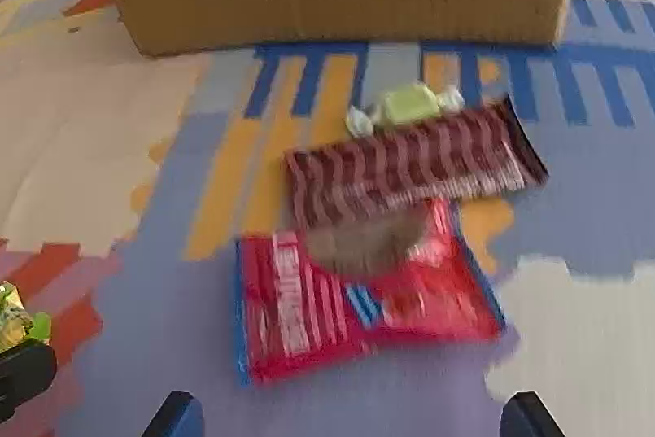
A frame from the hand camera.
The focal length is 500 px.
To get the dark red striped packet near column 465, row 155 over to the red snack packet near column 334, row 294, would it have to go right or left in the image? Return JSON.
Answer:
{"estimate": "left"}
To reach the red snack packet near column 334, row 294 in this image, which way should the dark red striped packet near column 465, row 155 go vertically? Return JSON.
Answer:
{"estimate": "down"}
